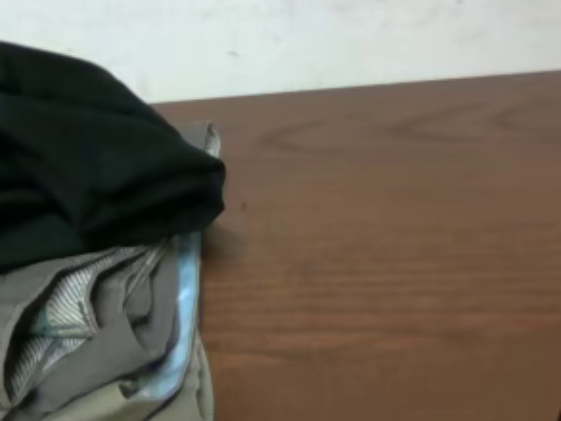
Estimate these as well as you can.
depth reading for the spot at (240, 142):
53.7 centimetres
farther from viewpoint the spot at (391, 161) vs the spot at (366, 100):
the spot at (366, 100)
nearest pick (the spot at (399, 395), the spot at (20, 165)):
the spot at (20, 165)
